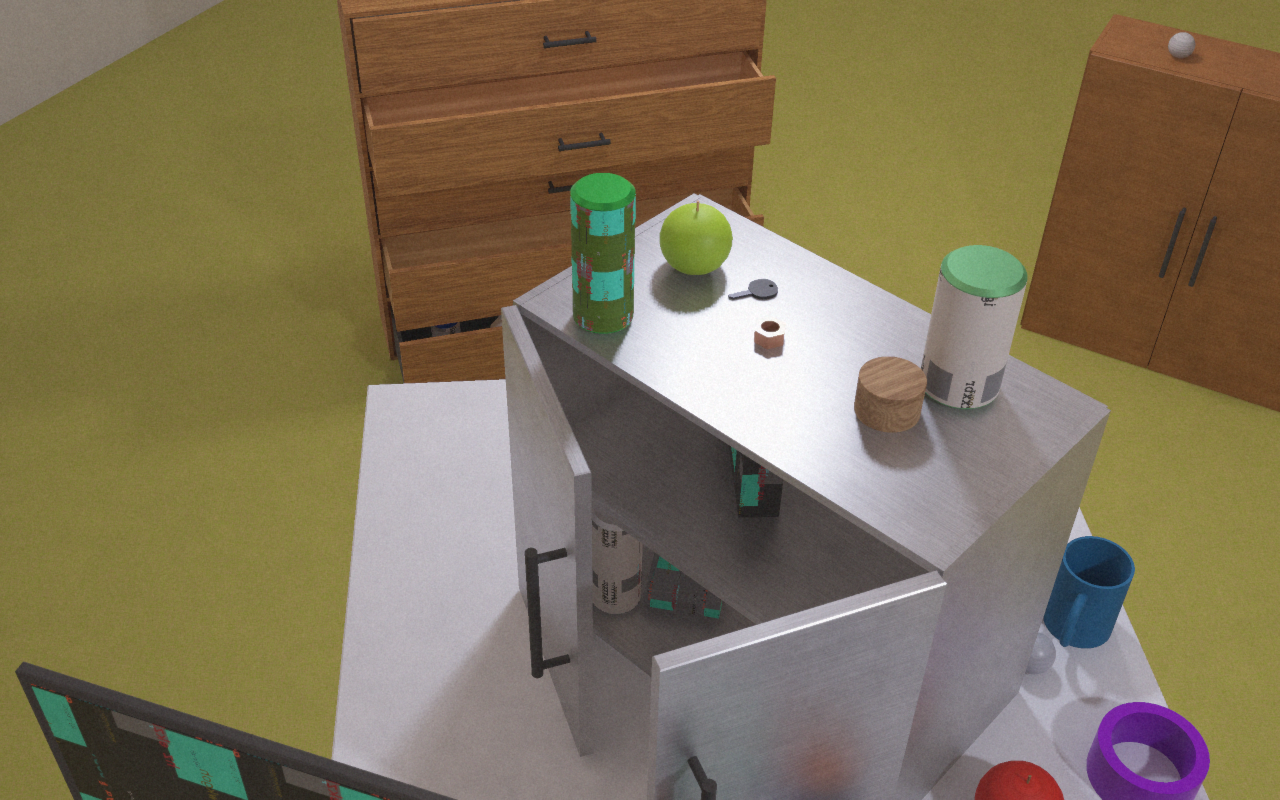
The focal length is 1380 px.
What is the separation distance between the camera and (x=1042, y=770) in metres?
1.235

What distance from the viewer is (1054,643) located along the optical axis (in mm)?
1426

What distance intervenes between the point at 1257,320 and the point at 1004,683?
1820 millimetres

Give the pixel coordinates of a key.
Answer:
[758, 290]

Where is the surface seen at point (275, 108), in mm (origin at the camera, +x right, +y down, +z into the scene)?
(-1002, -801, 3798)

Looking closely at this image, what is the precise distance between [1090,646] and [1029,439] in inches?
16.46

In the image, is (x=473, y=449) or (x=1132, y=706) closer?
(x=1132, y=706)

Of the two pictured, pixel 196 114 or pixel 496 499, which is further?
pixel 196 114

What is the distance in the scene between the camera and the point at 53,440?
9.186 feet

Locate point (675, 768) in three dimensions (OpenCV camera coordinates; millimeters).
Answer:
(26, 269, 1010)

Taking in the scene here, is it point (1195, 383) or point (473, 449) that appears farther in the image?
point (1195, 383)

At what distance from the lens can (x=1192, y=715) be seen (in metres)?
2.342

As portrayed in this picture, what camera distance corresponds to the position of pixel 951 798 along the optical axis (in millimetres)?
1288

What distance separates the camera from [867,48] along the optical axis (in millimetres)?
4116

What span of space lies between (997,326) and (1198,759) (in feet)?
1.629

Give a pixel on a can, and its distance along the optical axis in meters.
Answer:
[972, 325], 1.064 meters

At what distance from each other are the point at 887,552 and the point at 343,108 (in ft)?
9.546

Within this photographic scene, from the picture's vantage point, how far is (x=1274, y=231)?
8.847 feet

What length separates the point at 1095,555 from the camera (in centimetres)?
142.5
